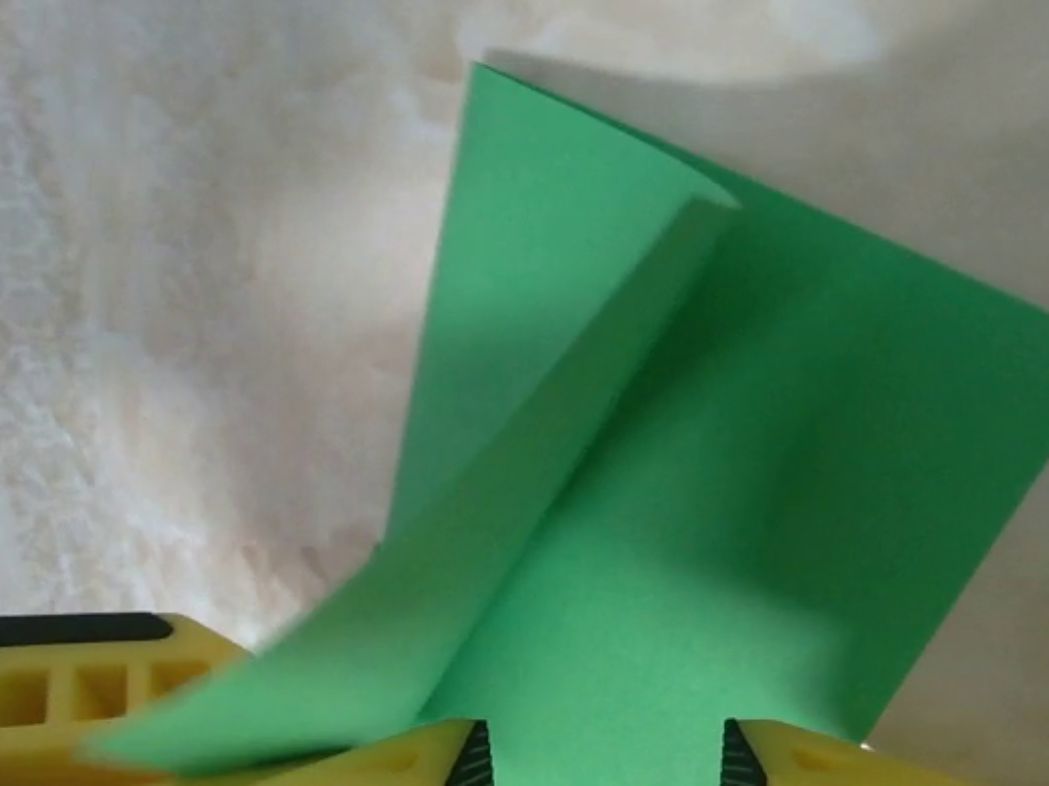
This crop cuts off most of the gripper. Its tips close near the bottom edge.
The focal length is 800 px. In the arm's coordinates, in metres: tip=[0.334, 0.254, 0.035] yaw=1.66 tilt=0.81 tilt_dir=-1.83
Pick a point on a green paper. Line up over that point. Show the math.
Green paper: pixel (727, 438)
Where the gripper would land: (718, 693)
Offset right in the image ≈ 0.002 m
Offset up in the image ≈ 0.036 m
Image right, in the arm's axes = (cos(yaw), sin(yaw)) = (cos(1.66), sin(1.66)) = (-0.089, 0.996)
Image up, in the arm's axes = (-sin(yaw), cos(yaw)) = (-0.996, -0.089)
Move = offset right * image right + offset up * image up = 0.002 * (-0.089, 0.996) + 0.036 * (-0.996, -0.089) = (-0.036, -0.001) m
New position = tip + move = (0.334, 0.254) + (-0.036, -0.001) = (0.298, 0.253) m
Distance to move = sqrt((-0.036)^2 + (-0.001)^2) = 0.036 m
Already lined up (within 0.02 m)? 0.036 >= 0.02, so no
